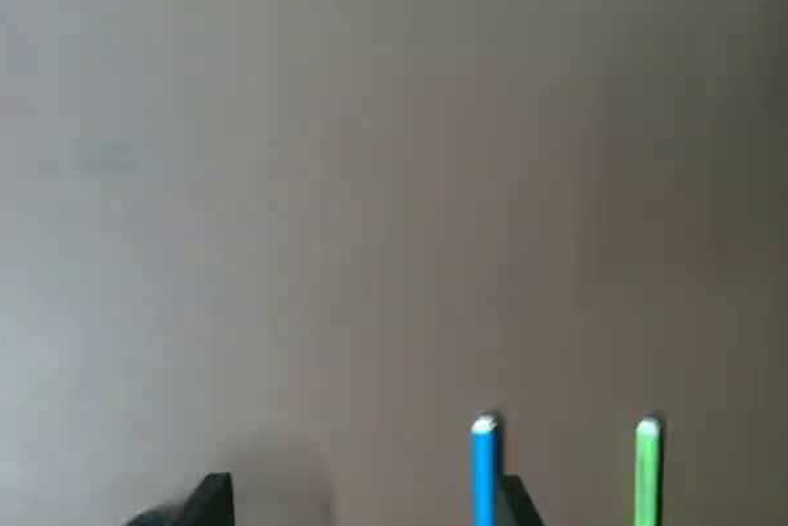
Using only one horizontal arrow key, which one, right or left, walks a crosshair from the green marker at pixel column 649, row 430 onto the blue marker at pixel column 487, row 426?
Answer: Left.
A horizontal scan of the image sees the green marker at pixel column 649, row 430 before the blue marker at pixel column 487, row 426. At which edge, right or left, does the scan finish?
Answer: Left.
